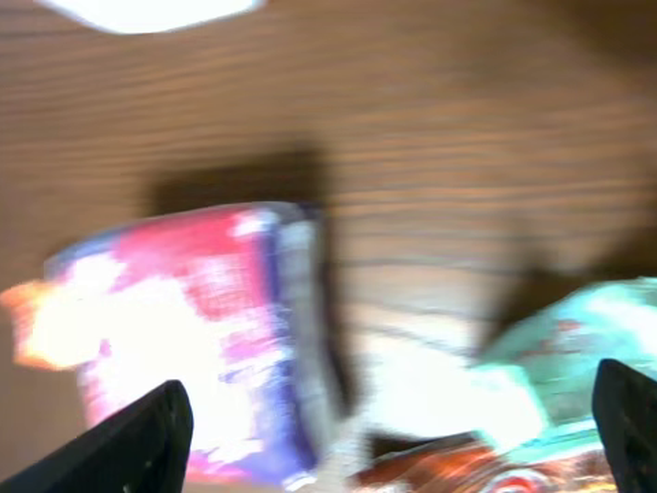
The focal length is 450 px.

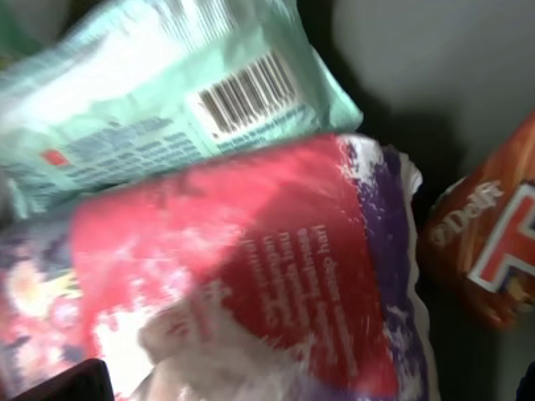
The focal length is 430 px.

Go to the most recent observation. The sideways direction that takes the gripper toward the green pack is left.
